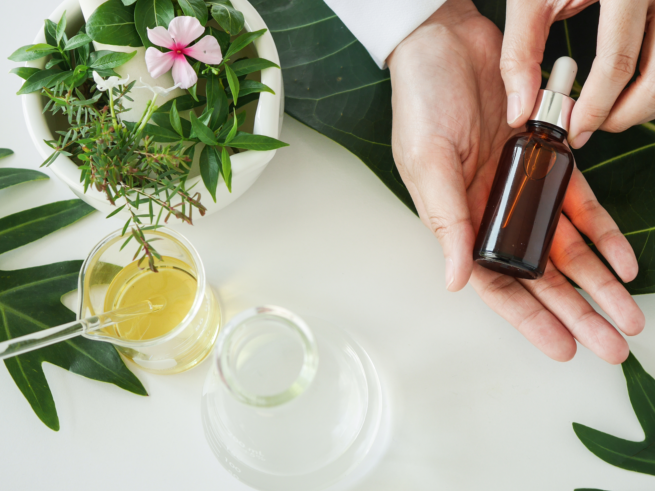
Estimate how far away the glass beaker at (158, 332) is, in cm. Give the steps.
Opposite edges: (158, 228), (158, 374)
Actual span ~ 6.6 cm
Span in the image = 374 - 228 = 146 px
Focal length ~ 1500 px
Distance = focal length * actual span / span in the image = 1500 * 6.6 / 146 = 67.8 cm
